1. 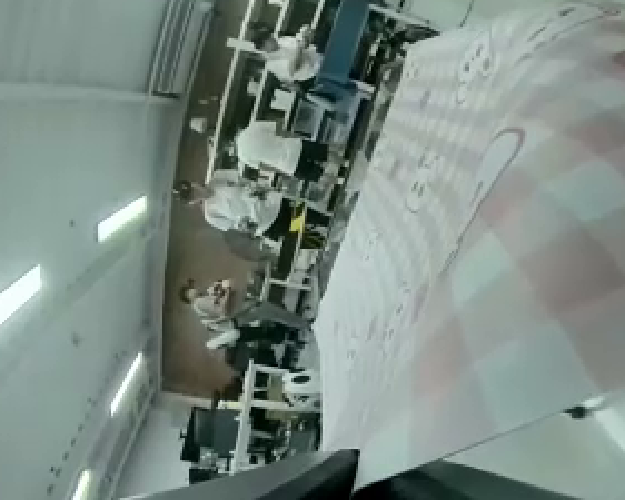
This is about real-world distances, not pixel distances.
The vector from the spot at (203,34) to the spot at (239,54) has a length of 0.60 m.
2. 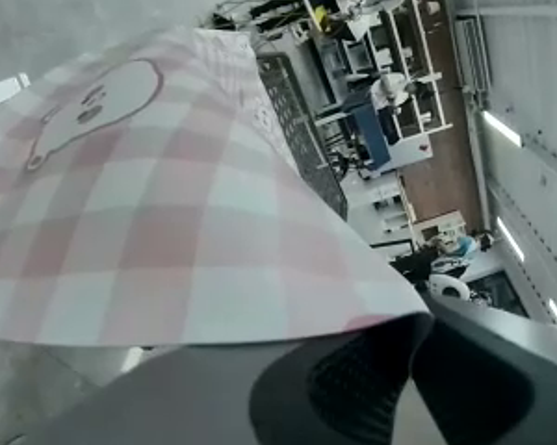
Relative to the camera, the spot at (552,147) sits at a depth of 2.05 m.
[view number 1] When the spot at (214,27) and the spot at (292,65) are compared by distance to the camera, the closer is the spot at (292,65).
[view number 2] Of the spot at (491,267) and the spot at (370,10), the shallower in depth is the spot at (370,10).
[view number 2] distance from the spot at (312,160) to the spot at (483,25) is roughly 3.98 m
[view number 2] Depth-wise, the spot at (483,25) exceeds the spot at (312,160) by 1.62 m.
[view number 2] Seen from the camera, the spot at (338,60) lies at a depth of 3.72 m.
